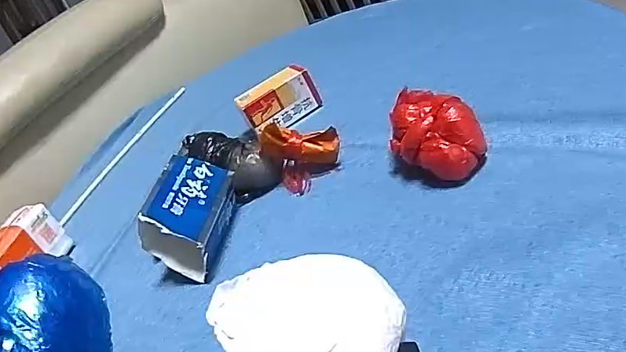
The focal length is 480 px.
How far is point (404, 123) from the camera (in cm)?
34.2
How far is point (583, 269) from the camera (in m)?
0.23
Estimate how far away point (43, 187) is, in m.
0.73
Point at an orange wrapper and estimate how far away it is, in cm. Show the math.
Location: (302, 147)
Edges: (267, 157), (336, 162)
Apparent span = sqrt((336 - 267)^2 + (162 - 157)^2) = 69 px
Physical span: about 6.0 cm
Distance = focal length * physical span / apparent span = 480 * 6.0 / 69 = 41.7 cm
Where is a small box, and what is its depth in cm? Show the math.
Location: (278, 96)
Edges: (247, 122), (313, 82)
Apparent span = sqrt((313 - 247)^2 + (122 - 82)^2) = 77 px
Physical span: about 8.3 cm
Distance = focal length * physical span / apparent span = 480 * 8.3 / 77 = 51.7 cm
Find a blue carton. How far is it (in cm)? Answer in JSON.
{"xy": [188, 214], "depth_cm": 35.6}
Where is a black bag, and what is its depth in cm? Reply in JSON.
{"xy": [239, 159], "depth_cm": 41.7}
